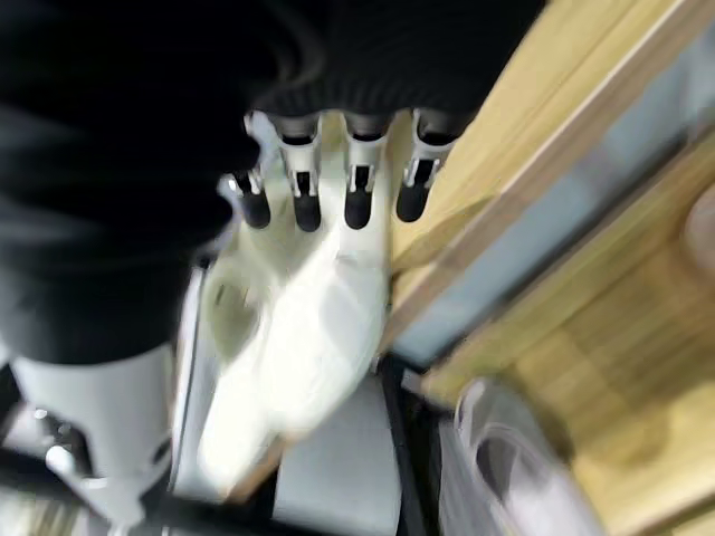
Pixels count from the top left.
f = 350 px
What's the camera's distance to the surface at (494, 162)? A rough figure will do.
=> Approx. 13 centimetres
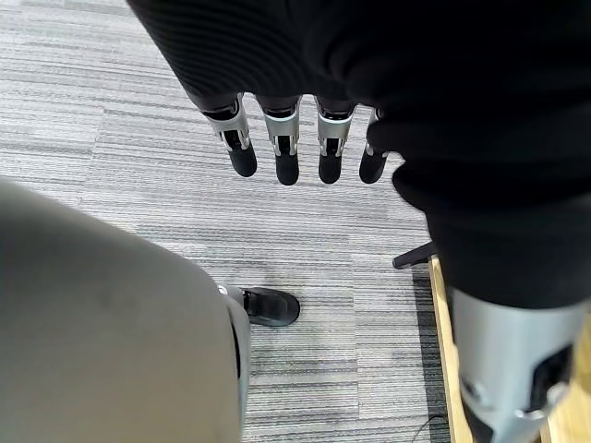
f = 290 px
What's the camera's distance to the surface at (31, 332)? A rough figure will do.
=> Approx. 8 centimetres
